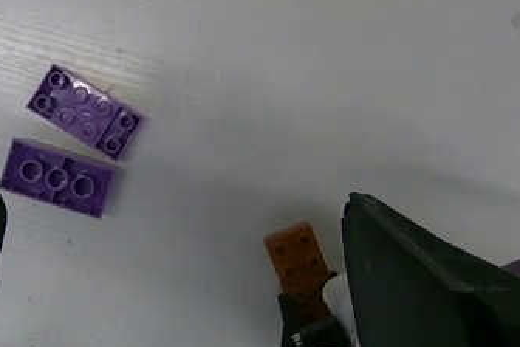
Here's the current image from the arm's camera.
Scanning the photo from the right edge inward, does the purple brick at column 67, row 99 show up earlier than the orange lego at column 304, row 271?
no
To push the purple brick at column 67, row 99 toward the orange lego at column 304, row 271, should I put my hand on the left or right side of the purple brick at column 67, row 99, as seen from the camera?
left
